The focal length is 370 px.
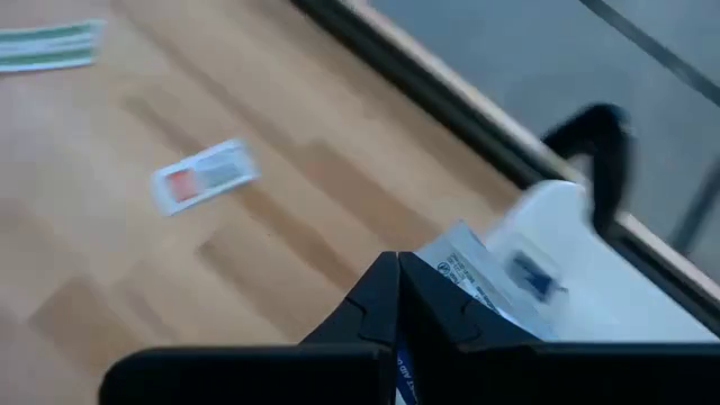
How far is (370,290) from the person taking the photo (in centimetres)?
7.7

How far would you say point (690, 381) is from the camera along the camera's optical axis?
0.035 metres

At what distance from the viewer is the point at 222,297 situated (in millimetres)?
234

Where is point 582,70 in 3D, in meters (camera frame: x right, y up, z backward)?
(0.761, 0.466, -1.272)

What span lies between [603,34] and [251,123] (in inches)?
60.37

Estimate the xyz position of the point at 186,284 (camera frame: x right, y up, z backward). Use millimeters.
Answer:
(-117, -53, -234)

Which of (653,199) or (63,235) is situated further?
(653,199)

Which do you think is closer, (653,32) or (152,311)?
(152,311)

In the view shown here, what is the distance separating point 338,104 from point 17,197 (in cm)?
22.1

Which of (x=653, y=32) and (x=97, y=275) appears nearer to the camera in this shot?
(x=97, y=275)

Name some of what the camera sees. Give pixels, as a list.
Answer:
- white packet (478, 276)

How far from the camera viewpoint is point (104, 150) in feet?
0.810

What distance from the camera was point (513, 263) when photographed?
9.67 inches

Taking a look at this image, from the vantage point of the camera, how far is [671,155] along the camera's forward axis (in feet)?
4.165

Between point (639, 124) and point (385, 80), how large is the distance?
1.387m

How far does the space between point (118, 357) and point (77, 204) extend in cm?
10.3

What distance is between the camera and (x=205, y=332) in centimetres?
22.9

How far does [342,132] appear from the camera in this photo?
10.56 inches
